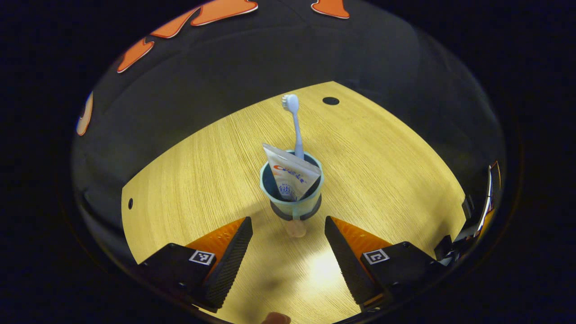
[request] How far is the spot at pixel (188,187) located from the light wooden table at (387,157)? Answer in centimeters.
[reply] About 48.0 cm.
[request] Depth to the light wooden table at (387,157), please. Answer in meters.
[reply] About 0.272 m.
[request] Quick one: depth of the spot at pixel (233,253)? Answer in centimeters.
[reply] About 7.9 cm.
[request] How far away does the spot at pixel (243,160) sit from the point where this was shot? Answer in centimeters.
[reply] About 31.2 cm.
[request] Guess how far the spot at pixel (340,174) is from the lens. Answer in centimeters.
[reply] About 26.8 cm.
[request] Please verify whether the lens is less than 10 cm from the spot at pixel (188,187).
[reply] No.
